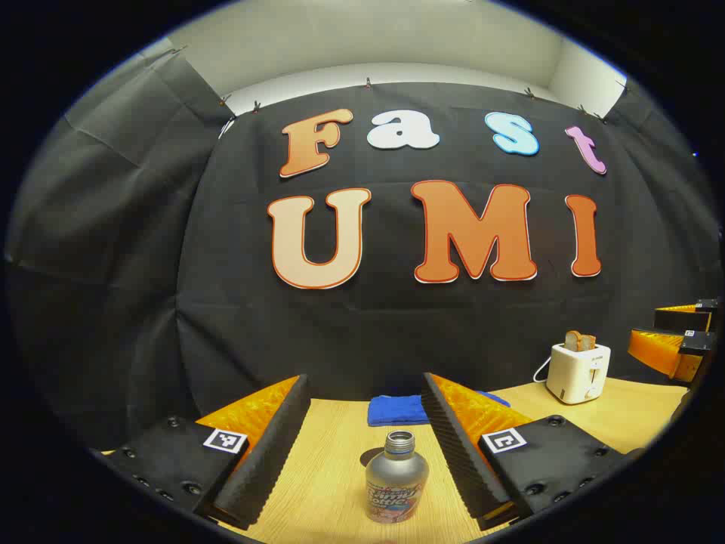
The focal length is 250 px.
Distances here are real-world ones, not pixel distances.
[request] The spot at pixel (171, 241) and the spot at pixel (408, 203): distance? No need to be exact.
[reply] approximately 74 cm
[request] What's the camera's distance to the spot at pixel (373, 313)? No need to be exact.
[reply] approximately 59 cm
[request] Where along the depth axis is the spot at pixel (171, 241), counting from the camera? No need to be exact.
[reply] approximately 59 cm
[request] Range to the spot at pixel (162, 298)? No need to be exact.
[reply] approximately 55 cm
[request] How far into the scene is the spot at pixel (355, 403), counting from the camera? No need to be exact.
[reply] approximately 58 cm
